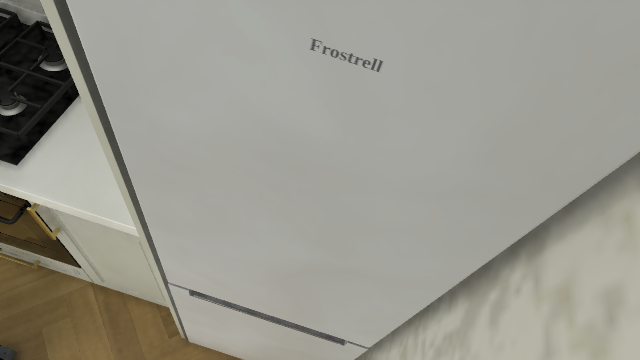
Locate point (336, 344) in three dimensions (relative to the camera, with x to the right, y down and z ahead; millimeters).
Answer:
(48, 481, 1197)

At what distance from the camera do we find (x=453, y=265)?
65.2cm

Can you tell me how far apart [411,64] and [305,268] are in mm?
532

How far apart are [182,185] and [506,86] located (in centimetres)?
50.6

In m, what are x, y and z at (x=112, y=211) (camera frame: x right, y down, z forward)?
(-0.556, 0.084, 1.098)

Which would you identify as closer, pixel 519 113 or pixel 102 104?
pixel 519 113

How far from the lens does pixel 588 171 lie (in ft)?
1.394

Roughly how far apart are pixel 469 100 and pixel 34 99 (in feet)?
4.337

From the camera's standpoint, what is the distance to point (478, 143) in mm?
433

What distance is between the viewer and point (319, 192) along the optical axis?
585 millimetres

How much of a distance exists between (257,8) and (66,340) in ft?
6.150

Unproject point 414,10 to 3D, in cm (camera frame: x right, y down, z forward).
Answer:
(7.8, -13.9, 33.6)

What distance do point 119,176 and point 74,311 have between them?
4.570ft

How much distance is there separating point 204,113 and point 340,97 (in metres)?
0.184

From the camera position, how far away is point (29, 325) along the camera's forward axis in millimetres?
1723

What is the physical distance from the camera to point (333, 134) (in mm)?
480

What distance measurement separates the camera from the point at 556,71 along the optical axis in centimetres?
34.6

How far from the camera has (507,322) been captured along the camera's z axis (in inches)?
23.24

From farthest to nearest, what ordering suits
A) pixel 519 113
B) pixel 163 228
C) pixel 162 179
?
1. pixel 163 228
2. pixel 162 179
3. pixel 519 113

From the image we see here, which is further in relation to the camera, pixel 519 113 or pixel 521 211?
pixel 521 211

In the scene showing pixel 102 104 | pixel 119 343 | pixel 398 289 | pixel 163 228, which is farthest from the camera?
pixel 119 343

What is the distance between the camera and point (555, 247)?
0.537 metres

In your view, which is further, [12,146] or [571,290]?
[12,146]
